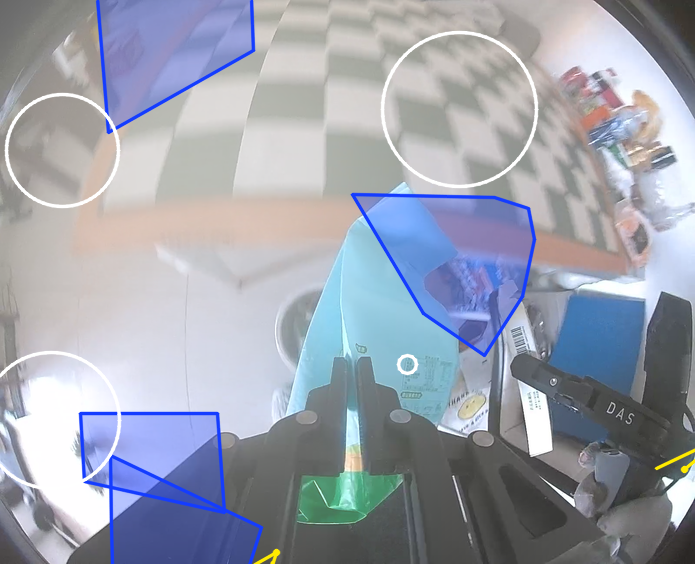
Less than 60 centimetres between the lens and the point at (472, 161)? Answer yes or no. Yes.
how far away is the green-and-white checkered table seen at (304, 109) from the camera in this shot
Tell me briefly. Roughly 21.3 centimetres.
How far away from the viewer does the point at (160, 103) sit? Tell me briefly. Depth: 17.8 centimetres.
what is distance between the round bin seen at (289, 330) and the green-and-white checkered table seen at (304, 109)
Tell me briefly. Estimated: 55.3 centimetres.
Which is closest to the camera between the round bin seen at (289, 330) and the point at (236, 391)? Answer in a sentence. The closer one is the round bin seen at (289, 330).
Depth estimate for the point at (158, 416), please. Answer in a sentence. It's 73.1 centimetres away.
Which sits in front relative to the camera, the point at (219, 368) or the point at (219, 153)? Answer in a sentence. The nearer one is the point at (219, 153).
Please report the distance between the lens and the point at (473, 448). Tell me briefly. 6.5 centimetres or so.
